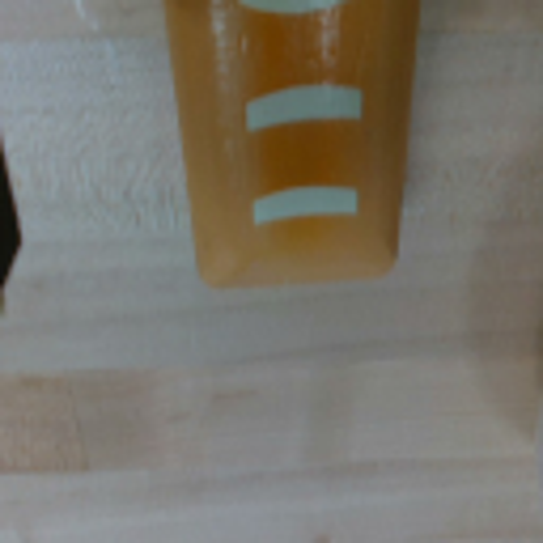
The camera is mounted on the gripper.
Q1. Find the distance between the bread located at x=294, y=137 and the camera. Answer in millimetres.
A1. 91 mm

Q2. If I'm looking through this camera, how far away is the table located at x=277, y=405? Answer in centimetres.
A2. 15.9 cm

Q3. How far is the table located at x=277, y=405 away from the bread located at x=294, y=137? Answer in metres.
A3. 0.083 m

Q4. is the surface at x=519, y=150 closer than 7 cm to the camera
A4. no

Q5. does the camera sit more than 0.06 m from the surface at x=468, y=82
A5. yes

